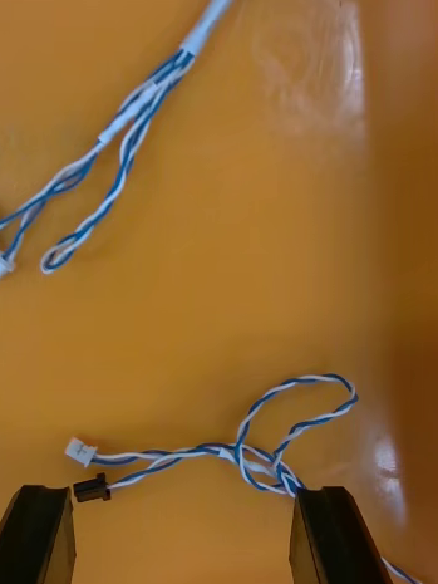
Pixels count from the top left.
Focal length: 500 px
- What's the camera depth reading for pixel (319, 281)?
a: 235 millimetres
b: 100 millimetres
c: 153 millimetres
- c: 153 millimetres
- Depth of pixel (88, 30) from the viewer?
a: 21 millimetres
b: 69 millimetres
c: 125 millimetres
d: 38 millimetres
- c: 125 millimetres
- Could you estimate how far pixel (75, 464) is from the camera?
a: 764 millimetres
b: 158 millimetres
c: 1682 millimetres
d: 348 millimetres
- b: 158 millimetres
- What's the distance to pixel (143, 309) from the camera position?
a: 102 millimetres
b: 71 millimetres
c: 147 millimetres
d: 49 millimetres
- c: 147 millimetres
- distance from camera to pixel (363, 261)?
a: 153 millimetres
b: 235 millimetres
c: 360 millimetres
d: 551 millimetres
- a: 153 millimetres
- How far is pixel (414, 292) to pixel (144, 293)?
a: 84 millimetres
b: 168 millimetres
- a: 84 millimetres
